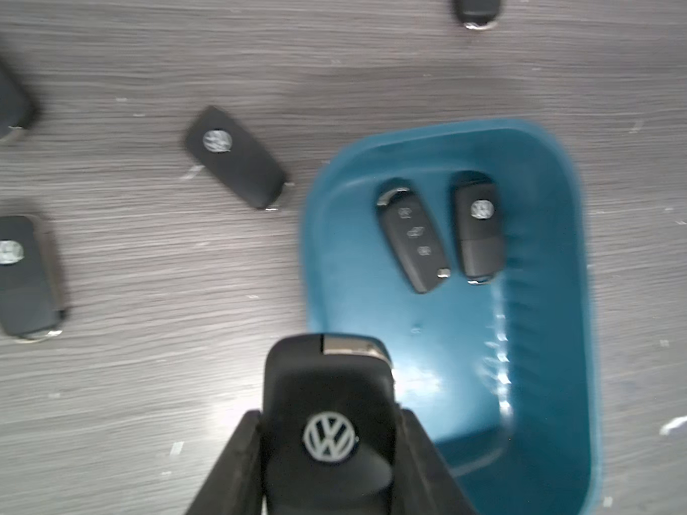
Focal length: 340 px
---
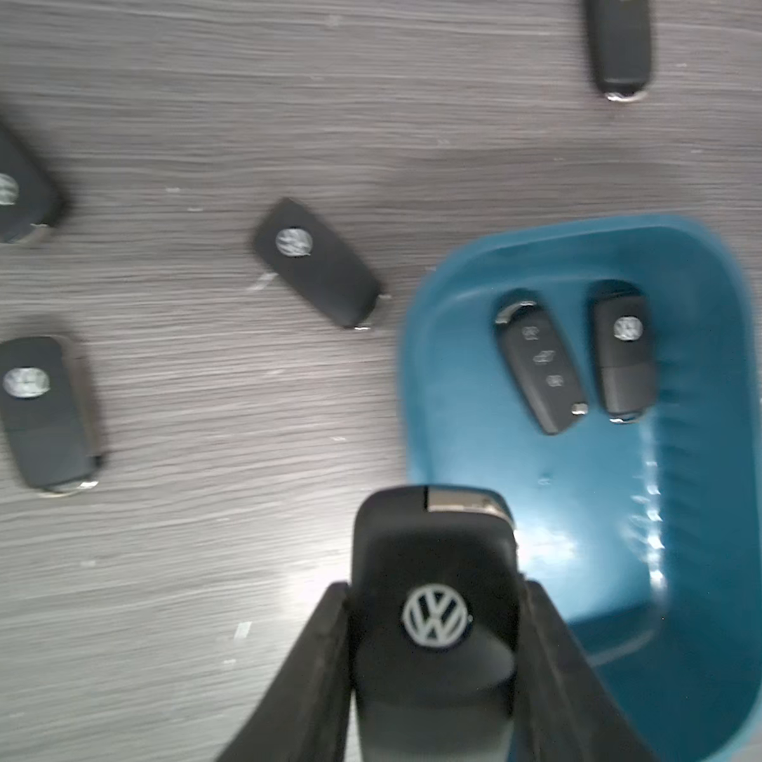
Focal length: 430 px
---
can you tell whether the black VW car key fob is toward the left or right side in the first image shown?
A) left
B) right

A)

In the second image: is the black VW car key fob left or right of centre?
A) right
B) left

B)

